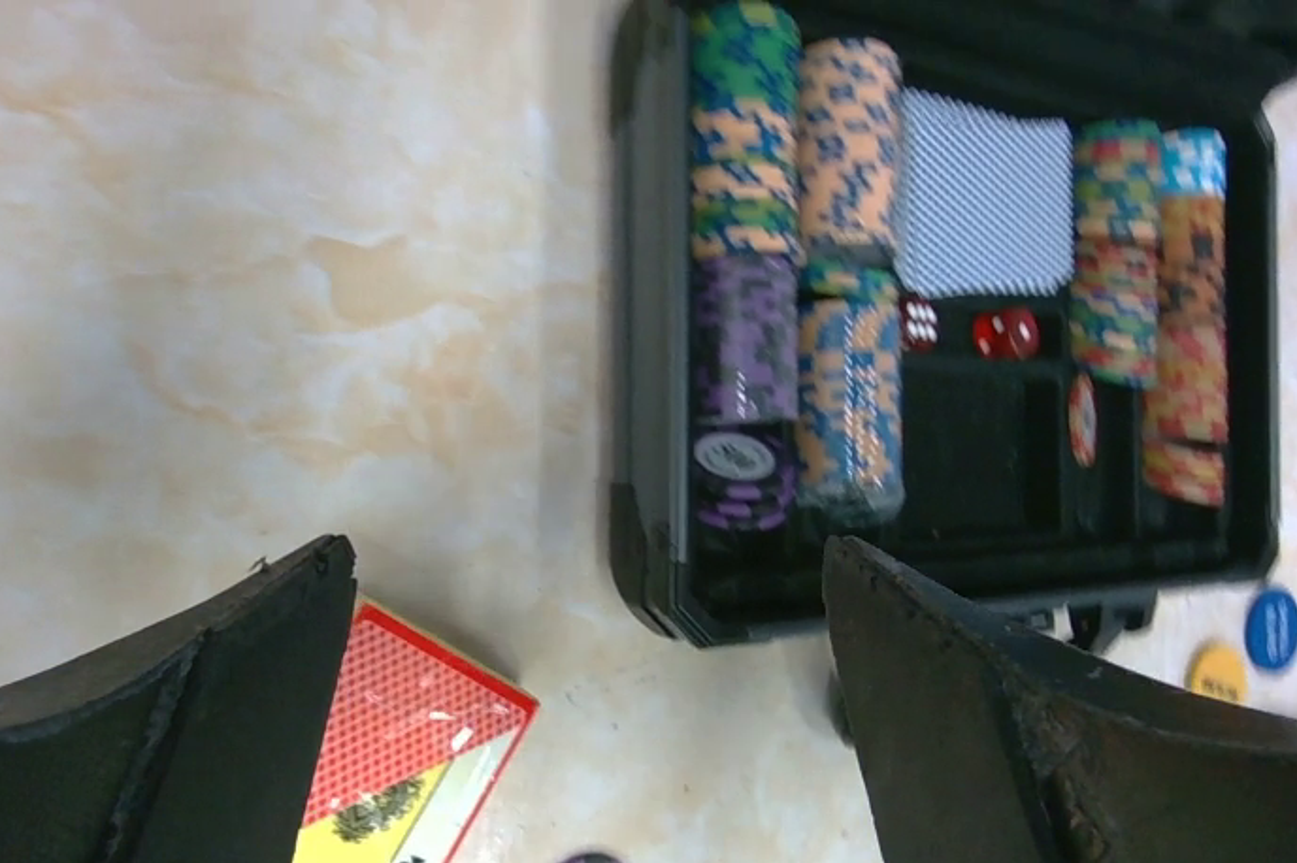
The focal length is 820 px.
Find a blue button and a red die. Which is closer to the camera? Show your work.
Blue button: pixel (1275, 613), depth: about 45.0 cm
Red die: pixel (920, 321), depth: about 31.0 cm
Comparison: 31.0 < 45.0
Closer to the camera: red die
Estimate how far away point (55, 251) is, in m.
0.215
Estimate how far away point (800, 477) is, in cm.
27.9
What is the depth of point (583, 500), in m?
0.278
